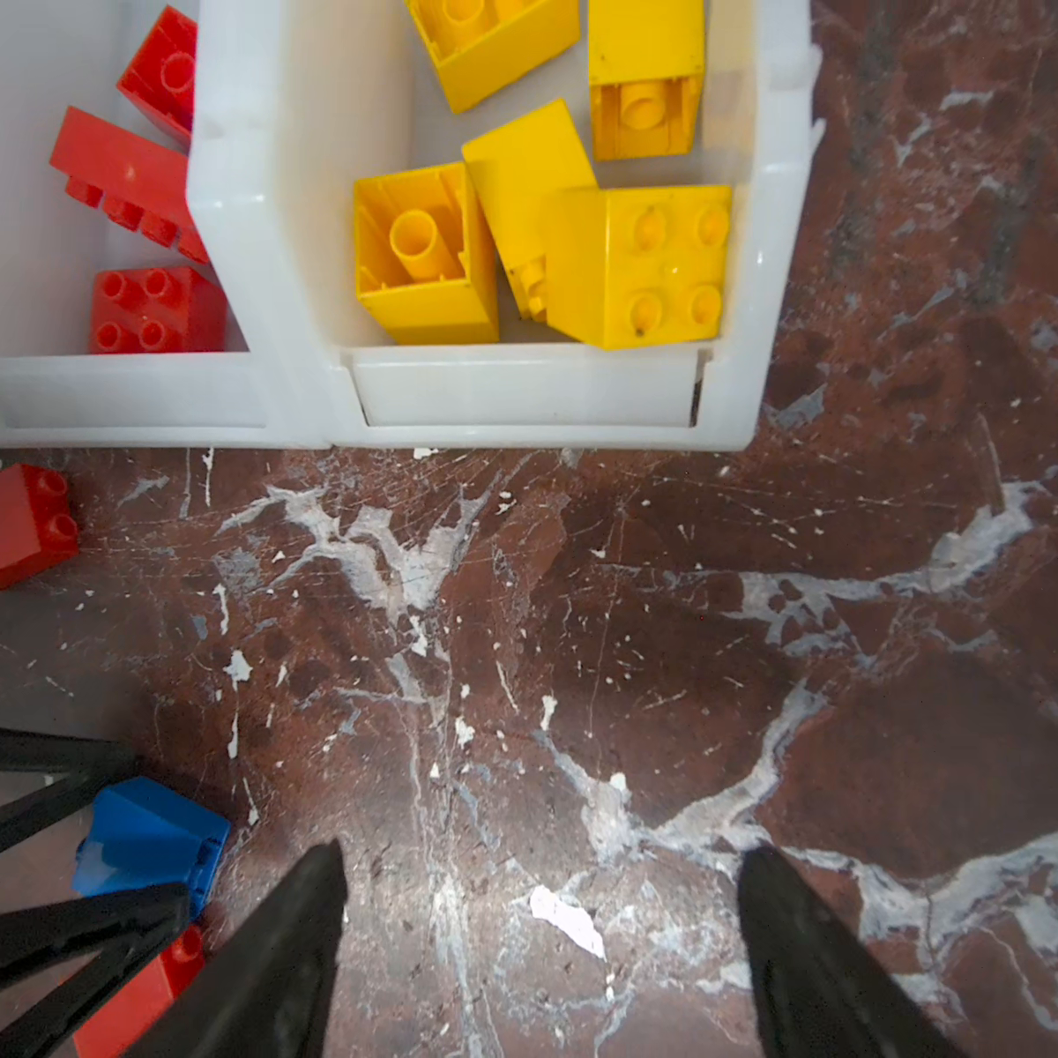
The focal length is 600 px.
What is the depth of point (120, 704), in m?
0.213
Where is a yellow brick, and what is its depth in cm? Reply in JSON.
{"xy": [635, 284], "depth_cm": 13.6}
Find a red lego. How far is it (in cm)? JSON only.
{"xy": [5, 526], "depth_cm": 20.9}
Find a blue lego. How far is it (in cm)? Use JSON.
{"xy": [159, 839], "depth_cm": 19.2}
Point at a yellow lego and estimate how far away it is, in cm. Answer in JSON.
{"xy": [423, 240], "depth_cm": 16.8}
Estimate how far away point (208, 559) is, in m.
0.212
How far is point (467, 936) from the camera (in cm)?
18.7
